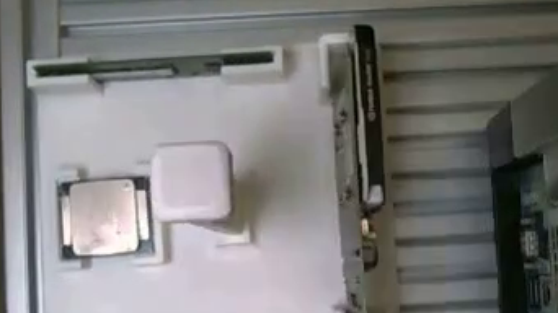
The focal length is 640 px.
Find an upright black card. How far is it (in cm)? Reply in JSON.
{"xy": [364, 154], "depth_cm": 30.8}
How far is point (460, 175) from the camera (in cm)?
38.9
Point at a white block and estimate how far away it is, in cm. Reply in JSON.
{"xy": [193, 185], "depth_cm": 23.7}
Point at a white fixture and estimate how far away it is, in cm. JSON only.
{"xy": [268, 269], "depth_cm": 37.6}
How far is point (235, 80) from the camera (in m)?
0.378
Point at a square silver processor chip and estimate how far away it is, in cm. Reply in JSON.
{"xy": [105, 220], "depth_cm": 36.6}
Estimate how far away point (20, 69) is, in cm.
39.3
